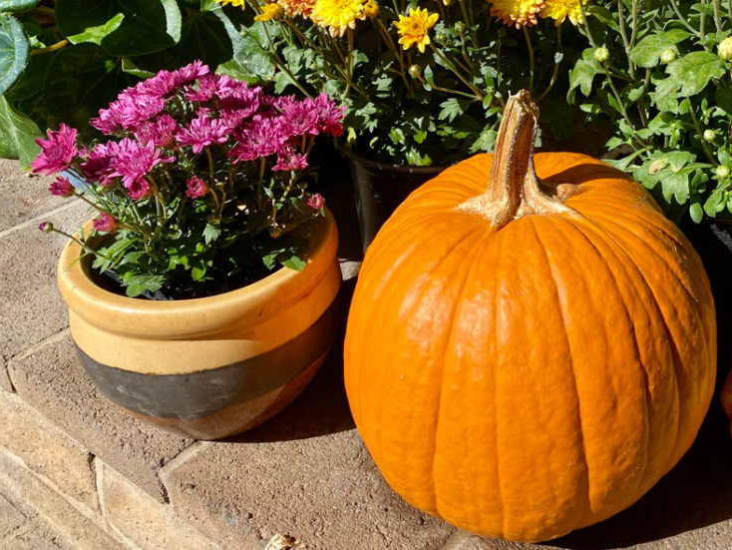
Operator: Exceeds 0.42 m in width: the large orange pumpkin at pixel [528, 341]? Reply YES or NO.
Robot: NO
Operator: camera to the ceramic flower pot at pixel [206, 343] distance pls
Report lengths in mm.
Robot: 975
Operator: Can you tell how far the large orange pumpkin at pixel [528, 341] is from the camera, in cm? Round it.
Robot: 87
